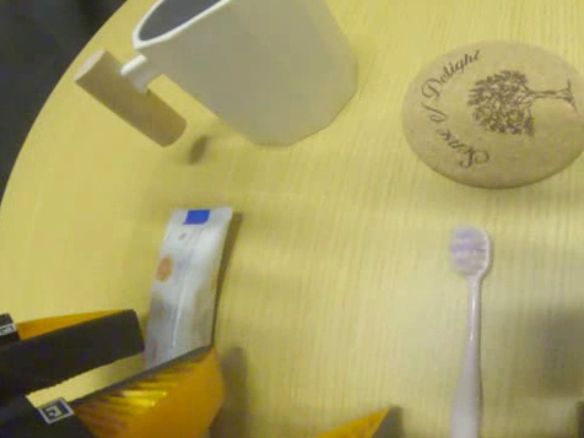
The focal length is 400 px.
The tube at (x=187, y=277) sits 20 cm from the camera.
The z-distance from the camera to the point at (x=190, y=111) is 28 cm.
The depth at the cup at (x=254, y=61) is 16 cm.
Given the pale toothbrush at (x=466, y=400) and the coaster at (x=497, y=113), the farther one from the lens is the coaster.
The depth of the point at (x=200, y=358) is 16 cm.
From the lens, the point at (x=512, y=25) is about 17 cm away.
